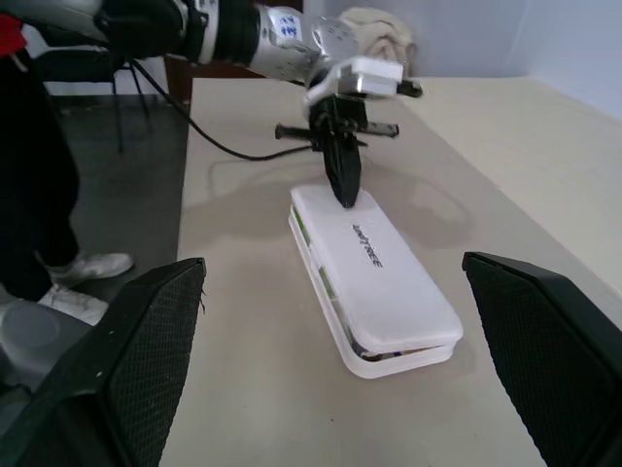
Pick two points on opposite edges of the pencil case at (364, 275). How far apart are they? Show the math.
Real size ≈ 9.5 cm
Edge pixels: (316, 295), (415, 256)
Apparent size = √((415 - 316)² + (295 - 256)²) = 106 px
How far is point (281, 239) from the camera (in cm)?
39.1
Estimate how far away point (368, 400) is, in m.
0.259
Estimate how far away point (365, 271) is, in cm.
31.7
